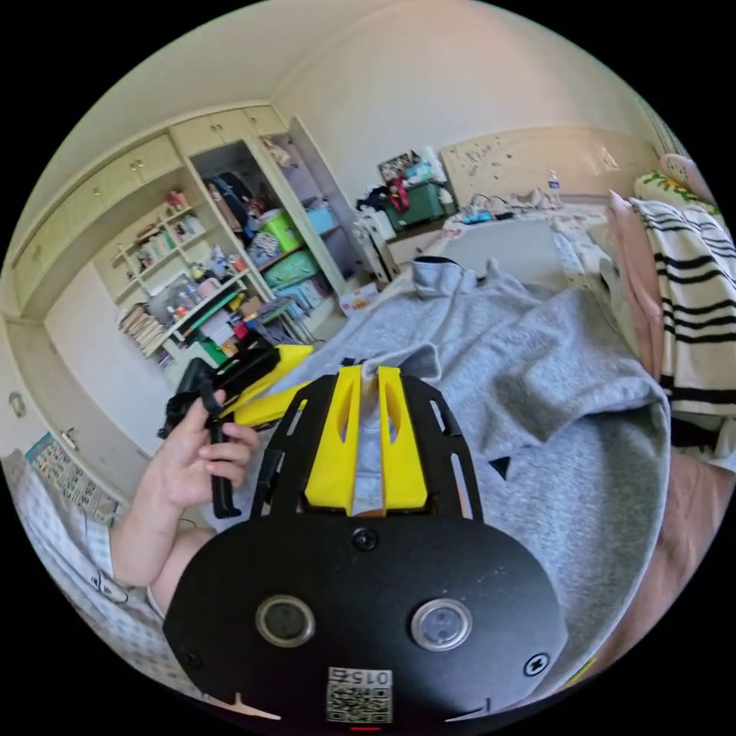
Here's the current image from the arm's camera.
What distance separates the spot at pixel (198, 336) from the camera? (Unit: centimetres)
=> about 211.2 cm
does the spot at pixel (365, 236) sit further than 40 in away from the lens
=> yep
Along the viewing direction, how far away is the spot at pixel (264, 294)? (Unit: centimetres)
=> about 238.7 cm
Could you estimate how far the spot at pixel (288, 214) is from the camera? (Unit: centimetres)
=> about 235.2 cm
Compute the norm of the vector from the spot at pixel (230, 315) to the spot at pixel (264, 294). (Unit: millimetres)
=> about 603 mm
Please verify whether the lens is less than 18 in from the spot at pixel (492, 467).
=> yep
